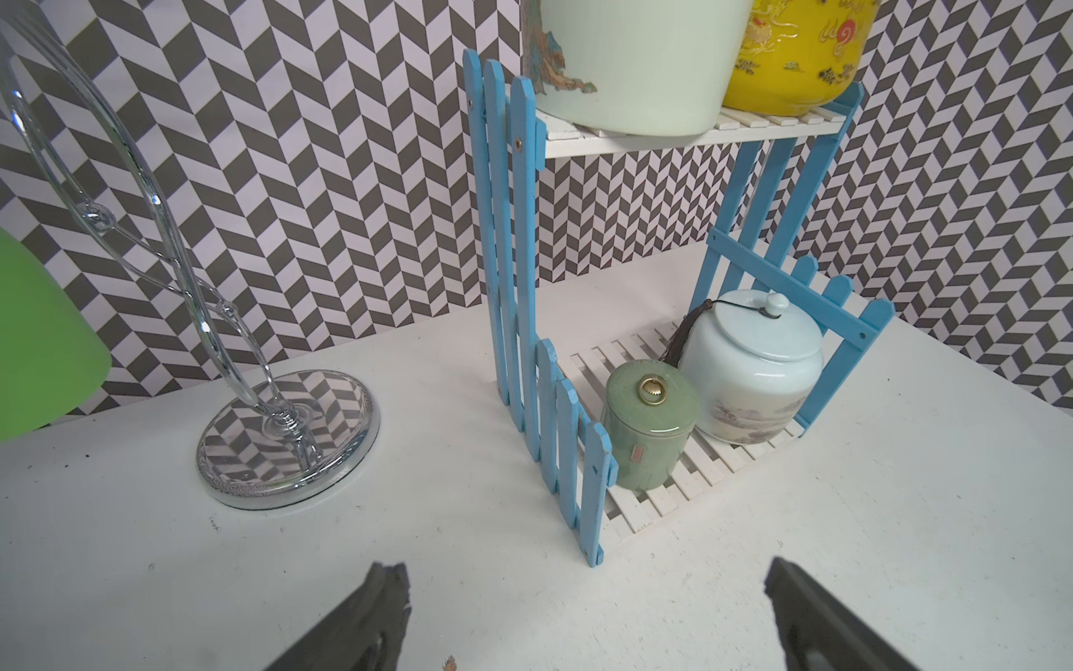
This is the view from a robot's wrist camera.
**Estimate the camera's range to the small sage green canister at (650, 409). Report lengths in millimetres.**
approximately 316 millimetres

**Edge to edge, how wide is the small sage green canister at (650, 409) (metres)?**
approximately 0.073 metres

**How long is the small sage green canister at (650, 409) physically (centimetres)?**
approximately 11.5 centimetres

